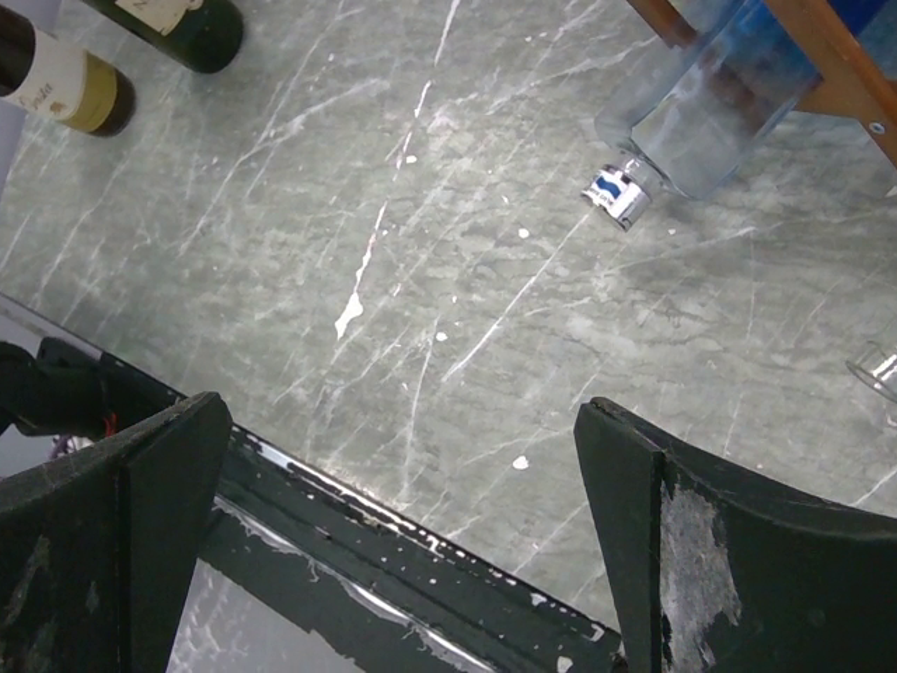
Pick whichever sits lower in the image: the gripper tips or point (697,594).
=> point (697,594)
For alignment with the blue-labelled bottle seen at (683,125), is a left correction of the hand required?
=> no
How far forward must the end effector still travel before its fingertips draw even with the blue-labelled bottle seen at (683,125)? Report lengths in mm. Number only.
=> 194
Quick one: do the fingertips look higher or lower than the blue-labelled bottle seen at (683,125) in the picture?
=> lower
